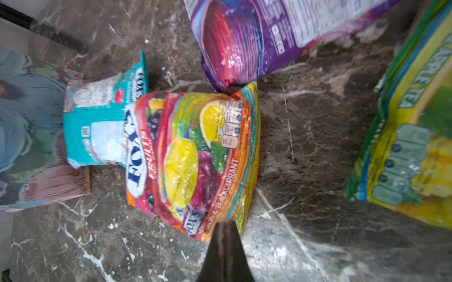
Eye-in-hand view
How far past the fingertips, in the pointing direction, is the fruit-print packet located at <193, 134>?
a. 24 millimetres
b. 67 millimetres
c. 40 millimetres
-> c
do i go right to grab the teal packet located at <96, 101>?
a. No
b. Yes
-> a
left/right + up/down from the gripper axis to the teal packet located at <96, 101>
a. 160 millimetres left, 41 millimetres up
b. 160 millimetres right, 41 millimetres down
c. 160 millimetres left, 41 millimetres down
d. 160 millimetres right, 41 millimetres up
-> a
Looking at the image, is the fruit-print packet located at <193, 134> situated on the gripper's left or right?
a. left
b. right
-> a
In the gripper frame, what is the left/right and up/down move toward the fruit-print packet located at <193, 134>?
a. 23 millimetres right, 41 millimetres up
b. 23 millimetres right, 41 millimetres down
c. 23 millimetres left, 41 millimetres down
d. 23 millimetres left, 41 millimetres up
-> d
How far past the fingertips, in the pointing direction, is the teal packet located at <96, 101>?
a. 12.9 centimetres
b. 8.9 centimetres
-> a
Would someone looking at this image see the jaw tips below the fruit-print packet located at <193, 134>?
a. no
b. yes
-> b
